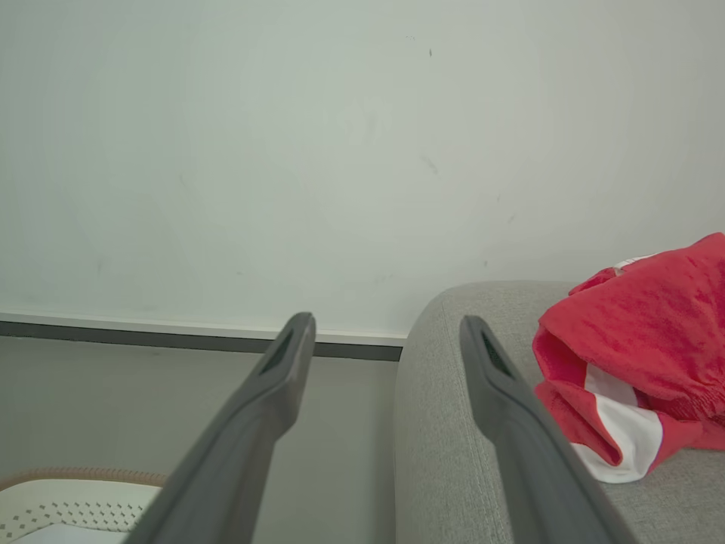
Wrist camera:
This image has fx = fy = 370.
1. In terms of distance to the camera, which is greater: the clothing near 710,341 or the seat near 453,423?
the seat
2. In terms of distance to the camera, which is greater: the surface at 439,261 or the surface at 136,329?
the surface at 136,329
3. In terms of distance to the camera, which is greater: the surface at 460,208 or the surface at 629,415?
the surface at 460,208
4. how far apart the clothing near 710,341 and the seat near 453,423
Report lengths in m.
0.186m
5. If you stretched a string from the surface at 460,208 straight to the surface at 353,279, how long would it be? Report lengths in m.
0.247m
6. What's the depth to the surface at 115,197? Report lengths in m.
0.705m
7. From the camera, how far is the surface at 387,273? Report lengths in m.
0.730m
8. Estimate the real-world distance between the surface at 629,415 and the surface at 387,273. Report lengths in m.
0.546m
